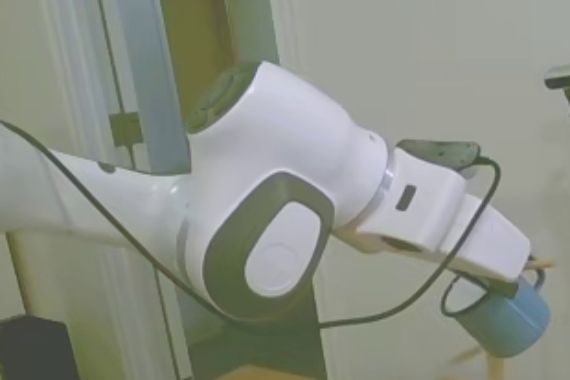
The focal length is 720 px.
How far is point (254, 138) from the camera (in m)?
0.482
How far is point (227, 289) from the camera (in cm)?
49.2
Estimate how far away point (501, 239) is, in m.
0.541
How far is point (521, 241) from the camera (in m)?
0.551
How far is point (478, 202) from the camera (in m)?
0.534
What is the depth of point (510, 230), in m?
0.544
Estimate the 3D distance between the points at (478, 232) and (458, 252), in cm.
2.2
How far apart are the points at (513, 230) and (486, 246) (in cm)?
2.8
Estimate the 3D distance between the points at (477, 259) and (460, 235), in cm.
2.2
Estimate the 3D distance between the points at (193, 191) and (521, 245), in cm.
24.7
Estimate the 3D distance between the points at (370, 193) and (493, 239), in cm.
9.8
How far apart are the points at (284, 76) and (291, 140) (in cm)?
4.5
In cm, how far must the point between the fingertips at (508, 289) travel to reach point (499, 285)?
3.0
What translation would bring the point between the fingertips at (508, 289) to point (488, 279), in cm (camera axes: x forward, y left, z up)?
-4.1, 2.7, 0.9
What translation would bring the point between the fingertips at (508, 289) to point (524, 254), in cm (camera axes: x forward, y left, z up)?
-14.2, 1.7, 2.8
